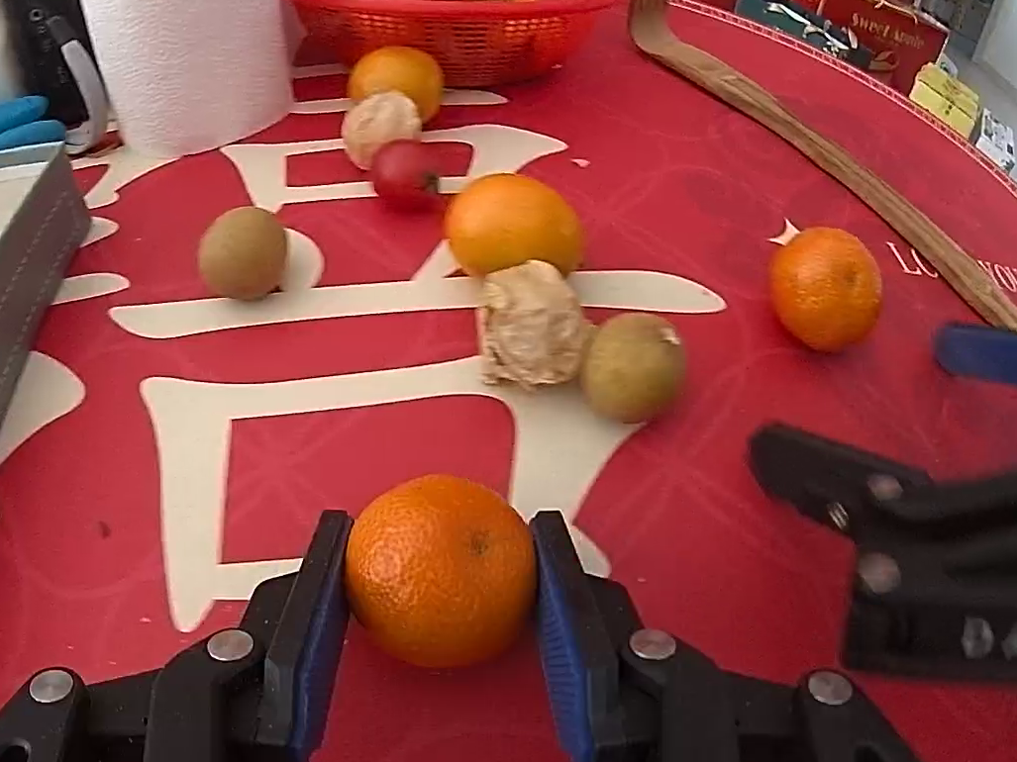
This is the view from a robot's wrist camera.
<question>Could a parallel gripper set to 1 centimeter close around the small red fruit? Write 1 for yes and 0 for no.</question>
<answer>0</answer>
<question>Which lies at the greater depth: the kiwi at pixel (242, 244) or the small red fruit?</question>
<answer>The small red fruit.</answer>
